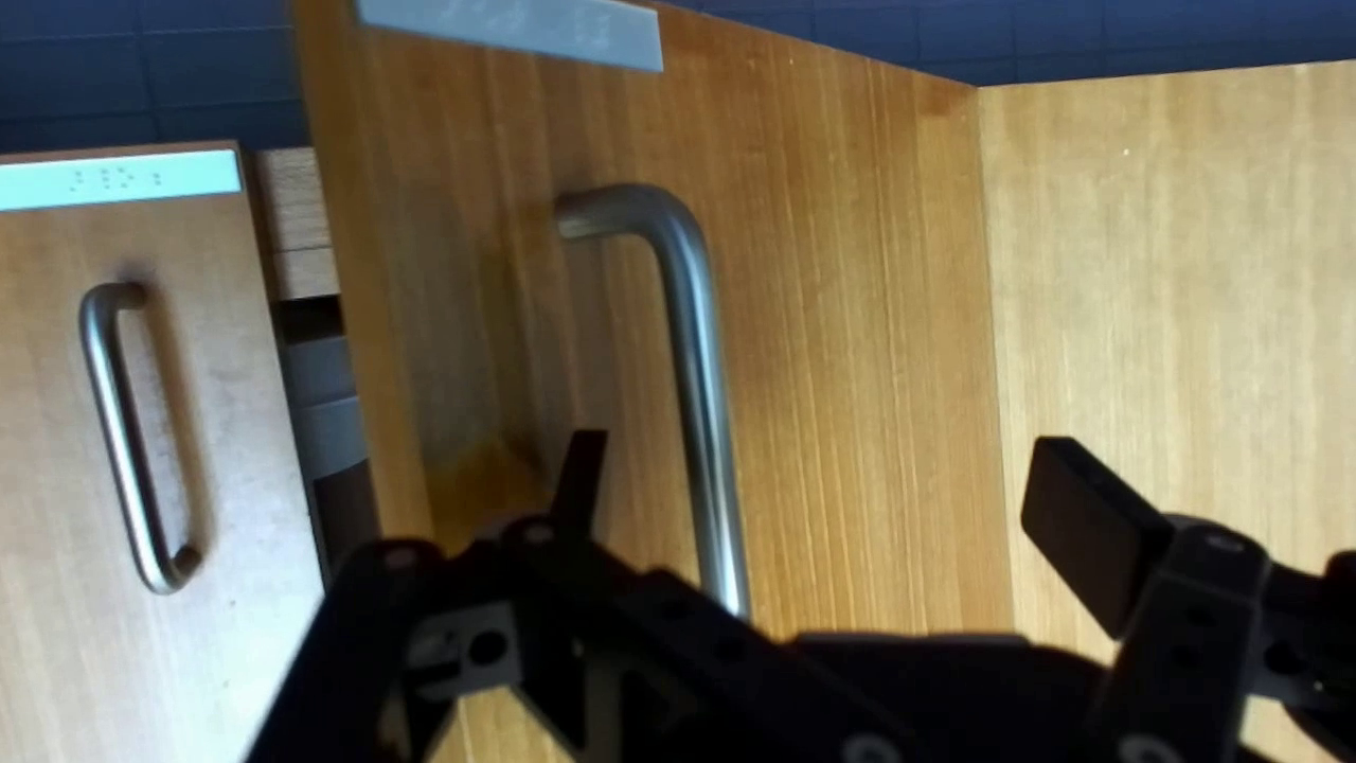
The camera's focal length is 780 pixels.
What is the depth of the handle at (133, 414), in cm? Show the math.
Physical size ≈ 10.2 cm
Endpoints: (106, 283), (170, 592)
Size in the image = √((170 − 106)² + (592 − 283)²) = 316 px
Distance from the camera = focal length × physical size ÷ size in the image = 780 × 10.2 ÷ 316 = 25.2 cm
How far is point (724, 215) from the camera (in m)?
0.205
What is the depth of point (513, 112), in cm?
15.2
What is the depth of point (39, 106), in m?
0.514
